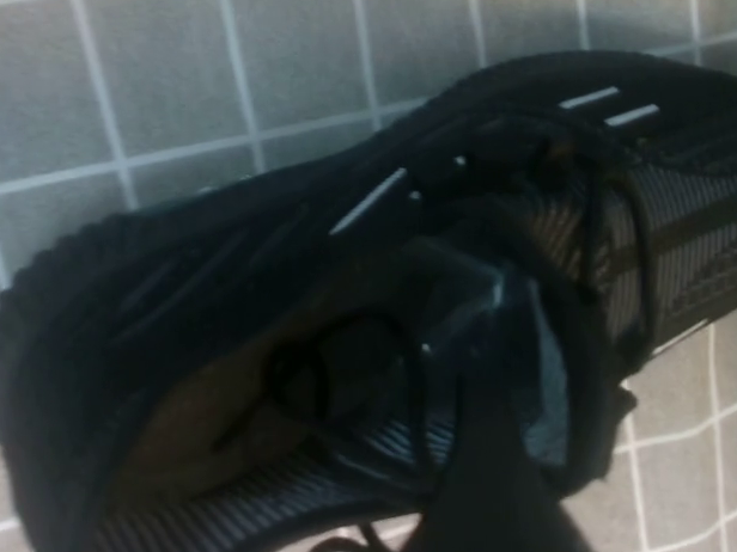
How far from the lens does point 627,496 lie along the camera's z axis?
0.28m

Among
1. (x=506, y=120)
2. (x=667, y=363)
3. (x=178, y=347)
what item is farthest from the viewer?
(x=667, y=363)

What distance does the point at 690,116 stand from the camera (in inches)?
8.54

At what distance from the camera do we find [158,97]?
207 mm

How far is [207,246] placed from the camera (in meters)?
0.18

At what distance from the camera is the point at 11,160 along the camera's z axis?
198 millimetres

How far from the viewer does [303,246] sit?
0.579 ft

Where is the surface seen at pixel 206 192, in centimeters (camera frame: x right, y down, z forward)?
(-4.8, -2.4, 21.1)

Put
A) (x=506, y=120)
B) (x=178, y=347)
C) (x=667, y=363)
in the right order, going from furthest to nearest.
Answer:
1. (x=667, y=363)
2. (x=506, y=120)
3. (x=178, y=347)

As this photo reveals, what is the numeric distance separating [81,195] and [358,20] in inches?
3.81

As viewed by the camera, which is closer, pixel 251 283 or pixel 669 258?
pixel 251 283

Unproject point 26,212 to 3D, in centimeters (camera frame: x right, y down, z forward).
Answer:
(-9.5, -1.8, 20.1)

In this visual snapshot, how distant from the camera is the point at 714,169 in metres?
0.21

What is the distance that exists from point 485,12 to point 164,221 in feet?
0.41

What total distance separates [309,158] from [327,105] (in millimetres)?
17

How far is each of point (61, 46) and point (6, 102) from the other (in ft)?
0.07

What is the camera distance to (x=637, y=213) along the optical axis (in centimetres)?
19.1

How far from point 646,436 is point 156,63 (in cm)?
22.1

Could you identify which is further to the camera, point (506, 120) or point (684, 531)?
point (684, 531)

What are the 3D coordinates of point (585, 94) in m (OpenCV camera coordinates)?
(0.064, -0.053, 0.214)

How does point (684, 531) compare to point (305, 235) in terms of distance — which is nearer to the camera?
point (305, 235)

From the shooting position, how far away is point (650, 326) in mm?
201

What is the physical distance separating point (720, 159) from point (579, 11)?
71 millimetres
